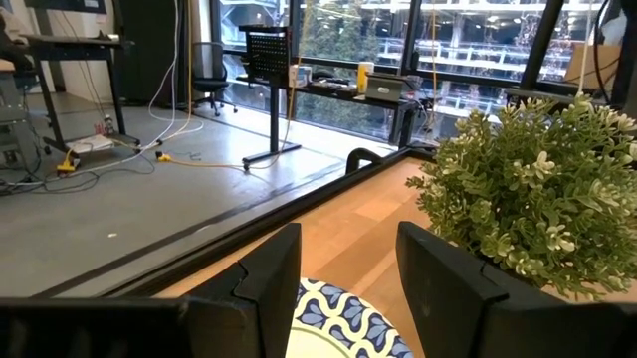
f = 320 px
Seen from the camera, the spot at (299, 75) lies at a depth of 229cm.
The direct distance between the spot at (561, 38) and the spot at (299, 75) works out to 196cm.
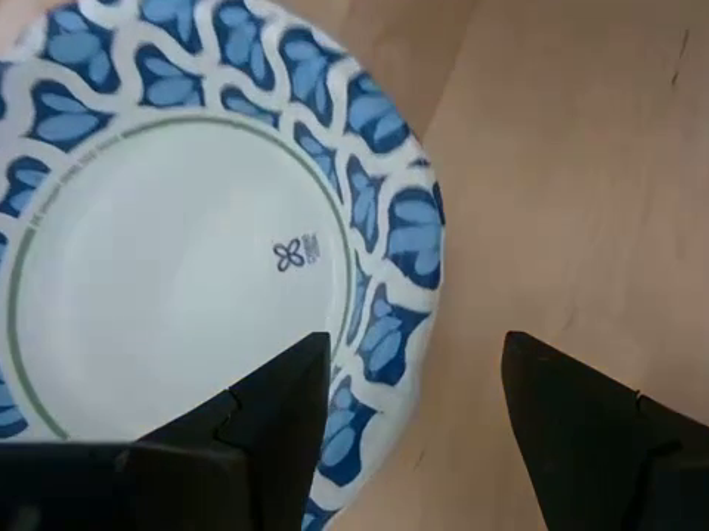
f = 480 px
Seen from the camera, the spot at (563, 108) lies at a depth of 15cm.
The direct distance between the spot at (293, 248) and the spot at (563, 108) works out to 10cm.
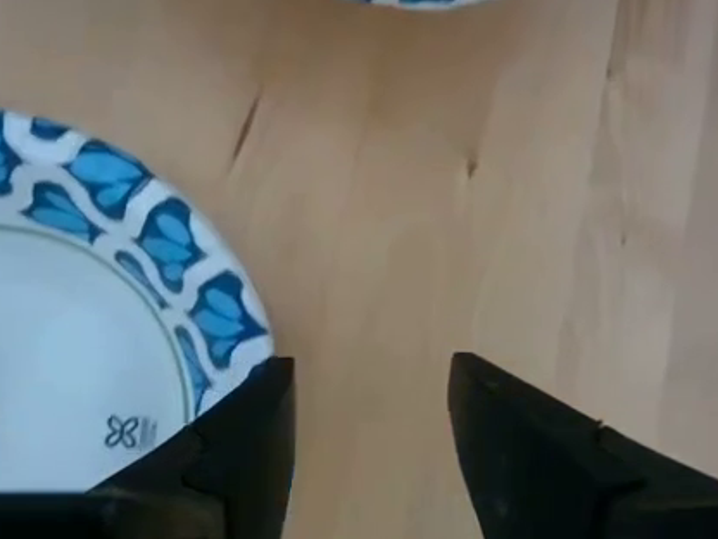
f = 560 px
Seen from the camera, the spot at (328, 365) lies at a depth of 20cm.
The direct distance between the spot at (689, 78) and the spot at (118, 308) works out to 25cm.
